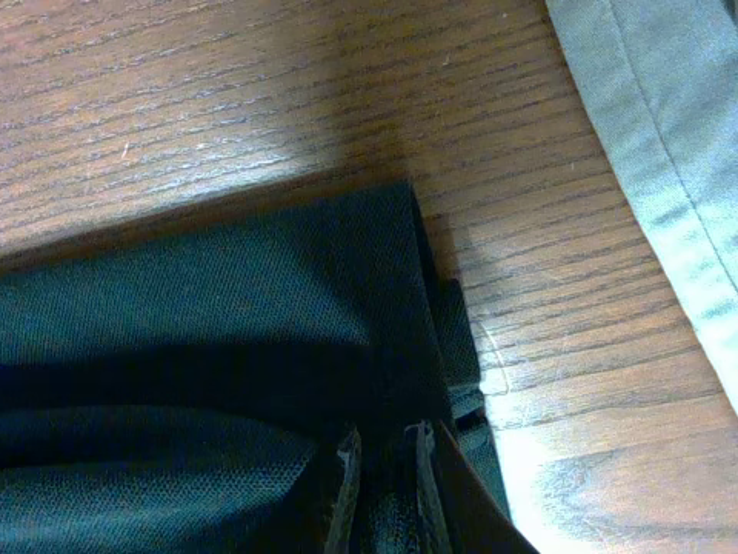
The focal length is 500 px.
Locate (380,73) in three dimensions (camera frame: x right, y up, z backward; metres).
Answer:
(0.003, 0.046, -0.113)

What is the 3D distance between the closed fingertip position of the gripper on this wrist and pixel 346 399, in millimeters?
43

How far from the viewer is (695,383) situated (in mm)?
142

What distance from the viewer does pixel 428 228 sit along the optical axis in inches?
5.01

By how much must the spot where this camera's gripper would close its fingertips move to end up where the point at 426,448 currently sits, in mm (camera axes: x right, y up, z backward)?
(6, 7, 16)

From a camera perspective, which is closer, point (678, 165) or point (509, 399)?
point (678, 165)

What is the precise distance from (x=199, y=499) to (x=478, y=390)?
0.084 metres

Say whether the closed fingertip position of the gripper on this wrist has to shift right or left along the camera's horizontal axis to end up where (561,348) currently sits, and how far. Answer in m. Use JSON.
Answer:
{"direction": "right", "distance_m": 0.051}

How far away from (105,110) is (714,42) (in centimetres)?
13.9

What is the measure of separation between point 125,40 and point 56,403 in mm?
102

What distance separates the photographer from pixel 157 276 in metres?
0.130

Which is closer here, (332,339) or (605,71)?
(605,71)

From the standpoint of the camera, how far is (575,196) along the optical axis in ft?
0.401

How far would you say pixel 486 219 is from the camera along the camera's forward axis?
0.412 feet

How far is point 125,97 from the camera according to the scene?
118 millimetres

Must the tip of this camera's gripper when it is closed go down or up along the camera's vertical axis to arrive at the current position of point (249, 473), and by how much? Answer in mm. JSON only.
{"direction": "down", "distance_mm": 18}

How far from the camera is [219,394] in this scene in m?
0.142

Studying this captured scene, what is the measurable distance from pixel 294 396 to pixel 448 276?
0.054 metres

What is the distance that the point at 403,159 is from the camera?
4.75 inches

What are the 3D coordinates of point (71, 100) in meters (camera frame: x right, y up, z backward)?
(-0.070, 0.041, -0.119)

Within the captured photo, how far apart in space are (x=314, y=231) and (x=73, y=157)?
0.062m

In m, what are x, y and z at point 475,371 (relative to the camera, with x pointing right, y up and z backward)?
(0.030, -0.026, -0.137)

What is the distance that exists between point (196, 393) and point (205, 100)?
0.257ft

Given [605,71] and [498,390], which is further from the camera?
[498,390]

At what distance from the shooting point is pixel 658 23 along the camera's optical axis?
0.337 ft
